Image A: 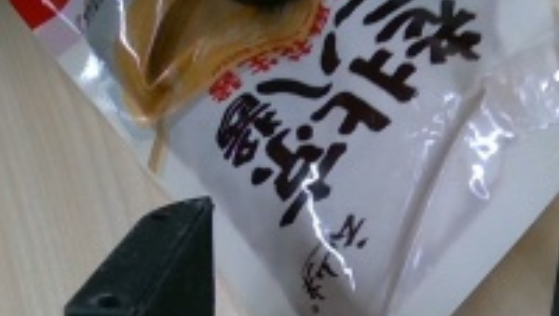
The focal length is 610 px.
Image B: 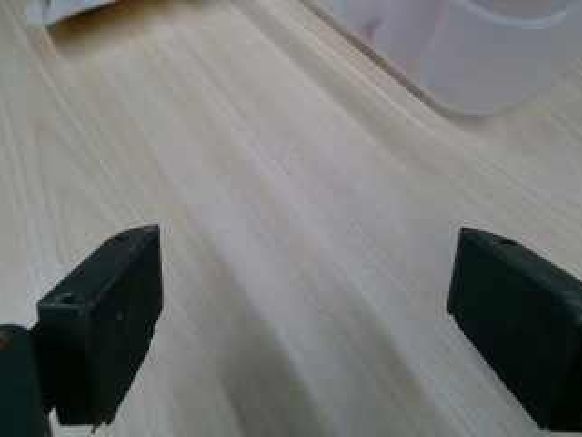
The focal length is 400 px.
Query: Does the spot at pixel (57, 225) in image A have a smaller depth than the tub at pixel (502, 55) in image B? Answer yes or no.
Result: no
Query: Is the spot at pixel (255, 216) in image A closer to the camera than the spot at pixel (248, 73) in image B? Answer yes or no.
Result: yes
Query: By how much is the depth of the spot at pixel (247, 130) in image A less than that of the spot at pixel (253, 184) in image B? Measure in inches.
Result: 1 in
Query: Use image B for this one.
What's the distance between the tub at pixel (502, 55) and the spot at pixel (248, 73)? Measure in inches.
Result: 4 in
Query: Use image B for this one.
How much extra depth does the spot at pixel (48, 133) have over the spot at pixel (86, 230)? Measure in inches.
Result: 1 in
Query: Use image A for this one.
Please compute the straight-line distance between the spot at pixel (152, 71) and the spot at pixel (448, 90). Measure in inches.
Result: 3 in
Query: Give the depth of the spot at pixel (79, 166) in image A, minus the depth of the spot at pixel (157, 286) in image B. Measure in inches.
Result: 3 in
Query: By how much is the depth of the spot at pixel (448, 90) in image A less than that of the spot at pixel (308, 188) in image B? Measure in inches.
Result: 2 in
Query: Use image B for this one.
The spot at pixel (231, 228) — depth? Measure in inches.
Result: 6 in
